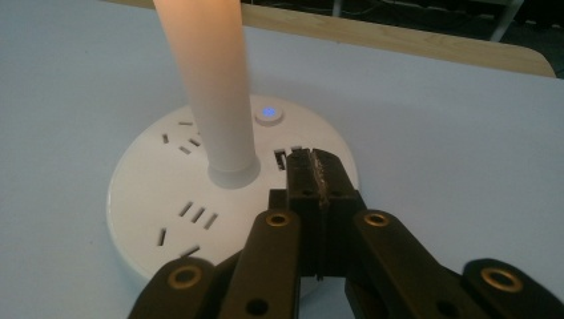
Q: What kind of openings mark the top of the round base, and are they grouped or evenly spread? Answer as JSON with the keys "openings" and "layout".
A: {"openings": "slots", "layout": "grouped"}
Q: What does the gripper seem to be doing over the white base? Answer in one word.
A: Reaching
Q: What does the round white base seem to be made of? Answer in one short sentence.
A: The round white base seems to be made of plastic.
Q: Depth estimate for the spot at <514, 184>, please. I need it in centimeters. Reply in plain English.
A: 17.3 centimeters.
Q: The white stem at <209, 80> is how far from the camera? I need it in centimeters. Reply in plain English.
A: It's about 8.9 centimeters away.
